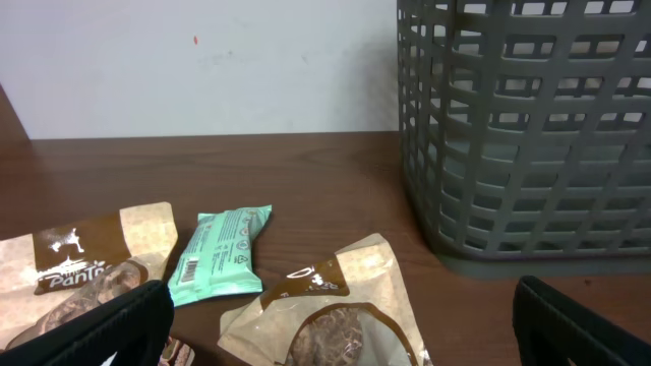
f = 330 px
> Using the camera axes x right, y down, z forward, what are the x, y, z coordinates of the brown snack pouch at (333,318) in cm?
(0.4, 9.5, 23.1)
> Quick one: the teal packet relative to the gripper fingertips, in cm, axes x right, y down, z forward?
(-9.8, 4.4, 19.3)
